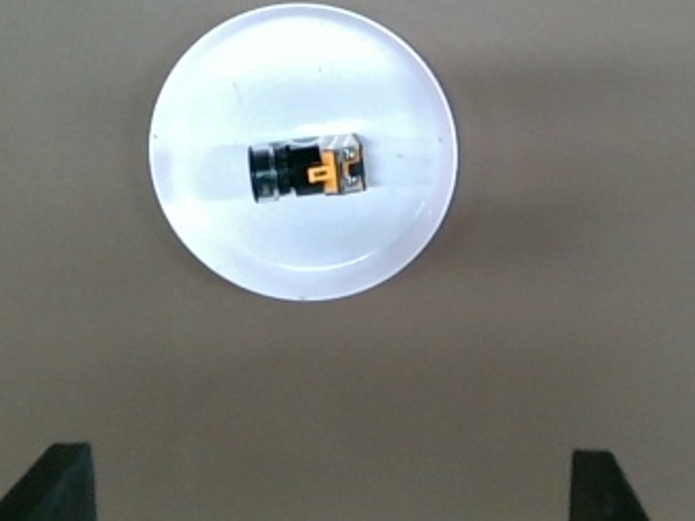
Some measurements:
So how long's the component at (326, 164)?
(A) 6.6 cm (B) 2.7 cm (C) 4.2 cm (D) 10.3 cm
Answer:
(A)
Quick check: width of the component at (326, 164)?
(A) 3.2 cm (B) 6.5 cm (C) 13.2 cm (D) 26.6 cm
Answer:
(A)
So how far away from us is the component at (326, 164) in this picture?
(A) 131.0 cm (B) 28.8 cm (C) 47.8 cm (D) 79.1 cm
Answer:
(C)
